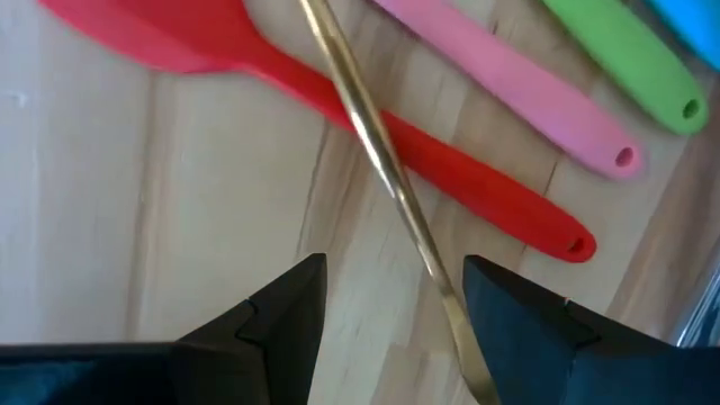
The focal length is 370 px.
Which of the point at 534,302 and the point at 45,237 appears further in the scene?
the point at 45,237

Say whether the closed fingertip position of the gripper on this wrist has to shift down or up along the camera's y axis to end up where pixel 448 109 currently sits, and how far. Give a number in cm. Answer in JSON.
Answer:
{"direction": "up", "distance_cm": 5.1}

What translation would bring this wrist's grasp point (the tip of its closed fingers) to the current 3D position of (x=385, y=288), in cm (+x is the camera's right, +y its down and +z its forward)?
(-0.2, 1.2, 2.9)

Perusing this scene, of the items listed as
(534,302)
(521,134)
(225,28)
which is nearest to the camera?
(534,302)

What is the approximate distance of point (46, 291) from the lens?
12.8 centimetres

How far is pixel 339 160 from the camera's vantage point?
12.3cm

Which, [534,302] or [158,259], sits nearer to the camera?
[534,302]

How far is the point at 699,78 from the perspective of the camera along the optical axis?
12.3cm

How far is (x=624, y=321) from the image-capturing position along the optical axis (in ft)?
0.50

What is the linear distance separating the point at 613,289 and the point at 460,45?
4.60 inches

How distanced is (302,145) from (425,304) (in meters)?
0.08

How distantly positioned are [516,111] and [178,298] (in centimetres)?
13.6

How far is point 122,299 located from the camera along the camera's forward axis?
13.2 centimetres

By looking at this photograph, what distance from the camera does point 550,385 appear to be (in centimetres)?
6.5

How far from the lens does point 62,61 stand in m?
0.11

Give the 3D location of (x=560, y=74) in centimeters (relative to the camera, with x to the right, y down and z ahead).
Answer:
(6.6, -4.4, 12.1)

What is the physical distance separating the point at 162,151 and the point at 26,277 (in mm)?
68

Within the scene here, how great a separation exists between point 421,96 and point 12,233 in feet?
0.47

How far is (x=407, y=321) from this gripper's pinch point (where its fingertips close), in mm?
44

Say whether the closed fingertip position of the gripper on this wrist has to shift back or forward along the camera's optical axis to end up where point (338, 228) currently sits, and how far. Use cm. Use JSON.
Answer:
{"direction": "forward", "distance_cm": 2.1}

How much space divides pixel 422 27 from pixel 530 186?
6.7 cm

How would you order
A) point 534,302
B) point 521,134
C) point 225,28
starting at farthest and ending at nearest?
point 521,134 → point 225,28 → point 534,302

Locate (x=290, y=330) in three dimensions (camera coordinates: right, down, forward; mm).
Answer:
(-14, 24, 71)

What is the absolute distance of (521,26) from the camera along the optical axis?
4.55 inches

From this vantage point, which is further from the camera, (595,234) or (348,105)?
(595,234)

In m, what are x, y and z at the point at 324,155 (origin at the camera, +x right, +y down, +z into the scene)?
(-0.013, -0.017, 0.122)

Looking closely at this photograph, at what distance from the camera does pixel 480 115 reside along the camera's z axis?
0.12m
